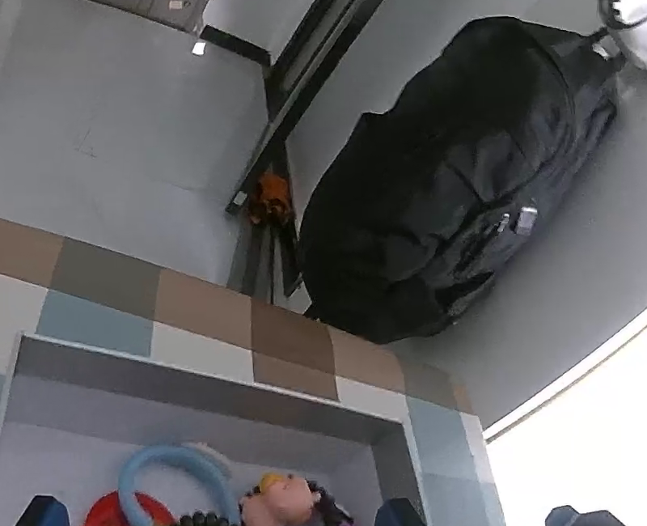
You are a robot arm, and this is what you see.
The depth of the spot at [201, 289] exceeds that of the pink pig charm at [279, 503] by 0.114 metres.
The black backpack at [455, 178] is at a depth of 0.479 metres.
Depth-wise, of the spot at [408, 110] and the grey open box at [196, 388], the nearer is the grey open box at [196, 388].
